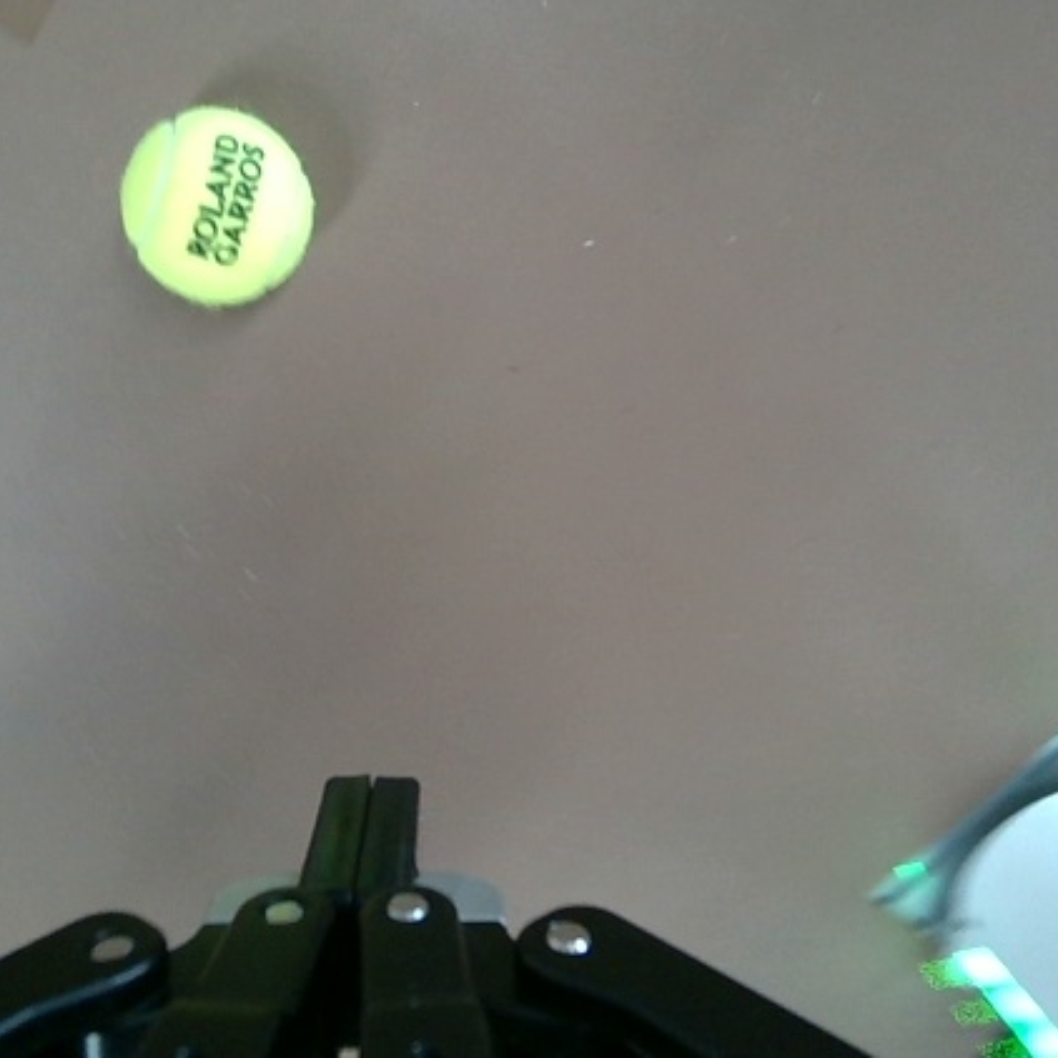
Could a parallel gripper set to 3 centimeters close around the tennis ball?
no

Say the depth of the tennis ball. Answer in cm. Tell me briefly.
That's 32.7 centimeters.

